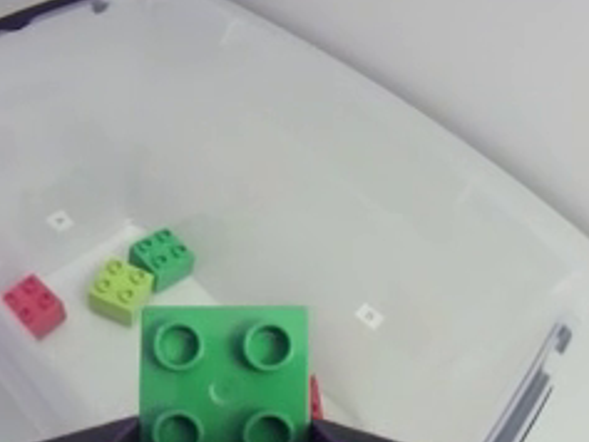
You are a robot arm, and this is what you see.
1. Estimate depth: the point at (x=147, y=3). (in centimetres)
around 29.3cm
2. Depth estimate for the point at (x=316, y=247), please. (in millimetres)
around 298mm
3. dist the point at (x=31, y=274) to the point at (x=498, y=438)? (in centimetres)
around 30.3cm
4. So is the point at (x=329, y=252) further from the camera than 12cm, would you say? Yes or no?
yes
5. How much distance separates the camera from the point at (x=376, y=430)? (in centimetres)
around 32.6cm
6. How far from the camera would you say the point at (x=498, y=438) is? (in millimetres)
around 170mm
